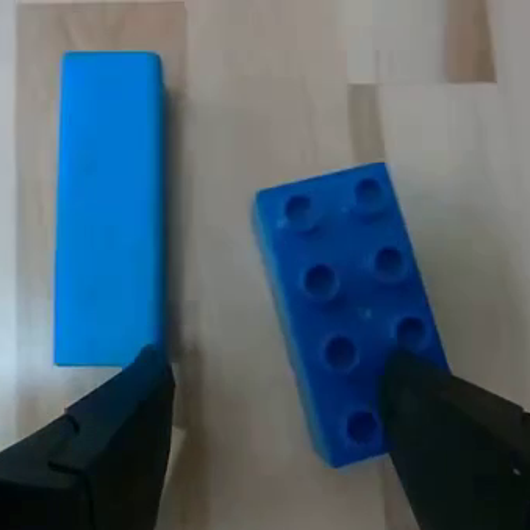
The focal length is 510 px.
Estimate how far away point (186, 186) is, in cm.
13.5
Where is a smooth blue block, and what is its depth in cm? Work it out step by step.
Location: (110, 204)
Edge pixels: (110, 50), (110, 365)
Apparent span = 365 − 50 = 315 px
Physical span ≈ 7.5 cm
Distance from the camera = focal length × physical span ÷ apparent span = 510 × 7.5 ÷ 315 = 12.1 cm
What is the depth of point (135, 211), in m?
0.117
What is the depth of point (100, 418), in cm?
7.3
